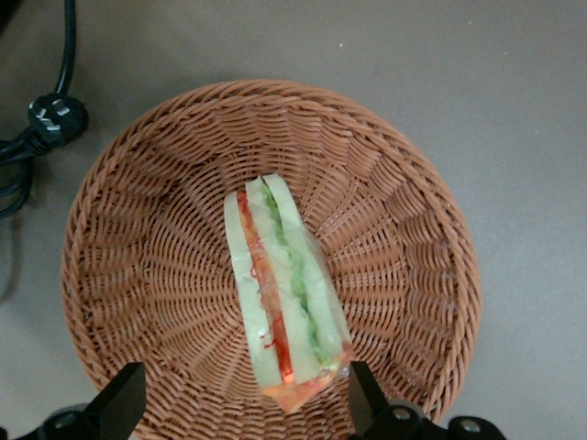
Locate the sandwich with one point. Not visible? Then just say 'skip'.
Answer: (280,293)
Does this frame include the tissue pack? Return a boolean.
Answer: false
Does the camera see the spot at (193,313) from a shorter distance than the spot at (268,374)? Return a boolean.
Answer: false
